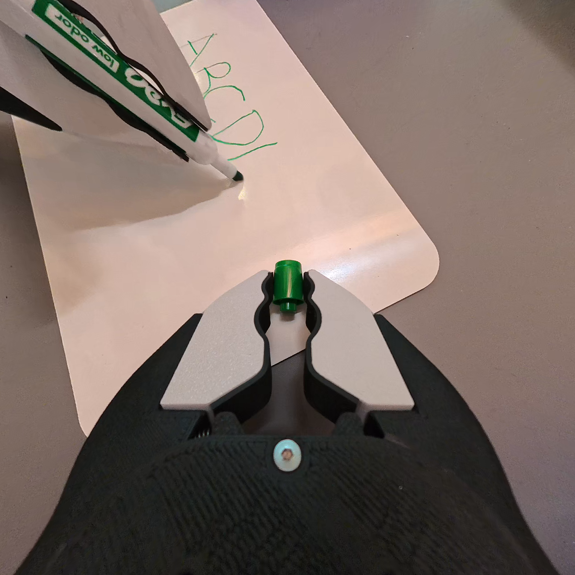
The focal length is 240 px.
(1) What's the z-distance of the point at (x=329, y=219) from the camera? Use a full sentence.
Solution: The depth of the point at (x=329, y=219) is 159mm.
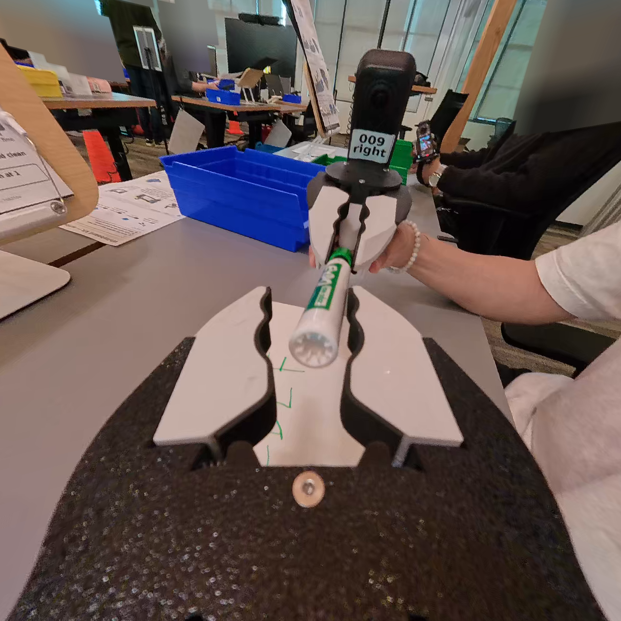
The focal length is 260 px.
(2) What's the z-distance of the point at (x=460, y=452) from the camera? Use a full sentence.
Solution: The depth of the point at (x=460, y=452) is 59mm.
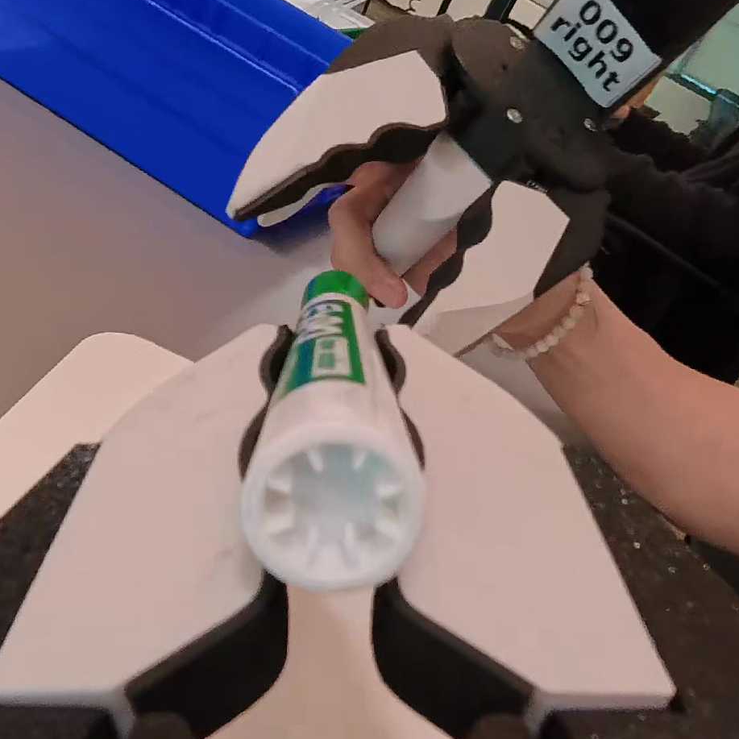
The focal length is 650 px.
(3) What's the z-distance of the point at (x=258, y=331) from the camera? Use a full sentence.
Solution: The depth of the point at (x=258, y=331) is 121mm.
